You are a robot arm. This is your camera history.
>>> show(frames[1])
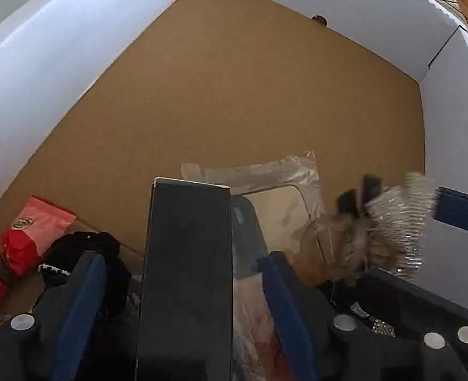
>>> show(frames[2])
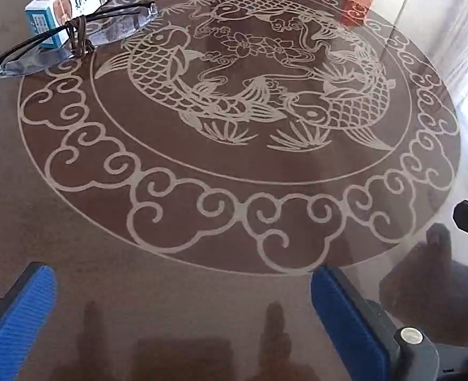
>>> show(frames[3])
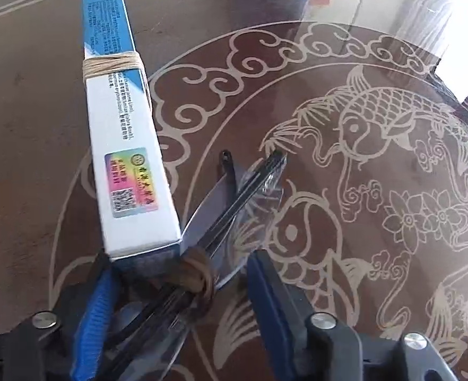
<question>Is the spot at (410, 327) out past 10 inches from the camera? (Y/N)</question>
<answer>N</answer>
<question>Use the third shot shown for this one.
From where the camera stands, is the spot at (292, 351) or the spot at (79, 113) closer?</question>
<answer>the spot at (292, 351)</answer>
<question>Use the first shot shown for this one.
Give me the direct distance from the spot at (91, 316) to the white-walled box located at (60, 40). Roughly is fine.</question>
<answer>~6 inches</answer>
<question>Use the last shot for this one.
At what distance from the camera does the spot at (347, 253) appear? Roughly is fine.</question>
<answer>~6 inches</answer>
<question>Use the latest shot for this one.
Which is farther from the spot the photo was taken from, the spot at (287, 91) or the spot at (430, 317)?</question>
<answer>the spot at (287, 91)</answer>
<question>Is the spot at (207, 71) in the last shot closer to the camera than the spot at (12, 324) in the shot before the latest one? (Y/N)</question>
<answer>N</answer>
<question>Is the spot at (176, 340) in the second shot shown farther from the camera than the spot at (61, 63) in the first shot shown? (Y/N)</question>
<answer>N</answer>
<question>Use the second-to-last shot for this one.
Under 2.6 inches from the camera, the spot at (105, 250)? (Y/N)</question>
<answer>N</answer>
